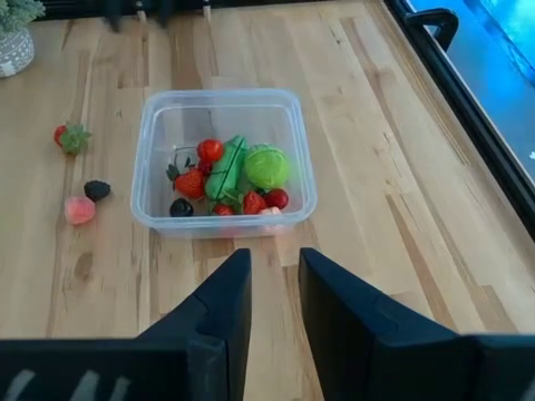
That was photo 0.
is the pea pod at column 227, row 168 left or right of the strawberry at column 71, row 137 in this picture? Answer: right
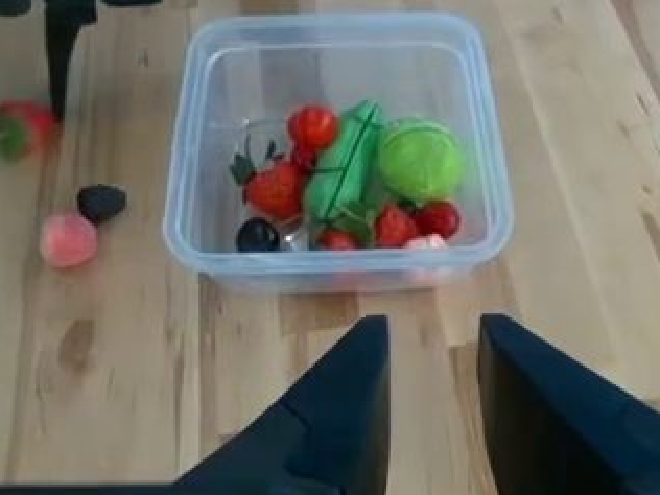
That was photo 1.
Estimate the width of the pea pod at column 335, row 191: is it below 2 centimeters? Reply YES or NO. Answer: NO
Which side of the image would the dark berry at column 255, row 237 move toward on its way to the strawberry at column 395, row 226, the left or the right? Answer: right
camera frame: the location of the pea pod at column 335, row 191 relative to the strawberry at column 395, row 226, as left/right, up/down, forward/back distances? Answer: 3.4 centimeters to the left, then 2.0 centimeters up, then 0.6 centimeters forward
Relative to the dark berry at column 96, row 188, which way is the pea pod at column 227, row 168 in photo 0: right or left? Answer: right
